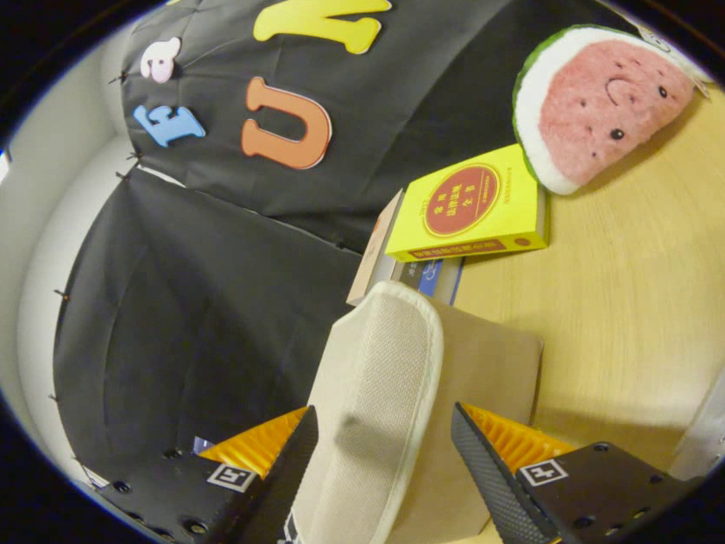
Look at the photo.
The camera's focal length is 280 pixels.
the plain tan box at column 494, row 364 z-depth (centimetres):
18.0
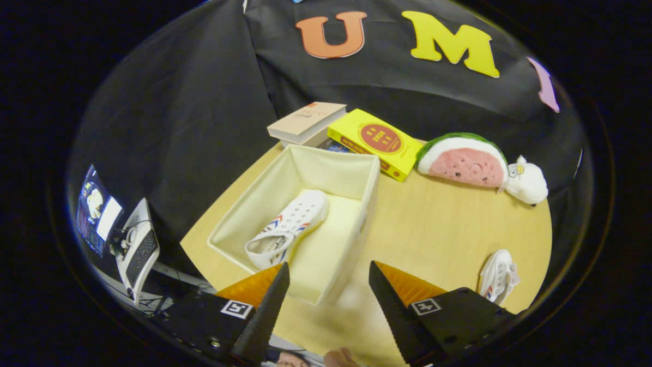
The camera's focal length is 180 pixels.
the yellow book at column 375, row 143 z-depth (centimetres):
46.6
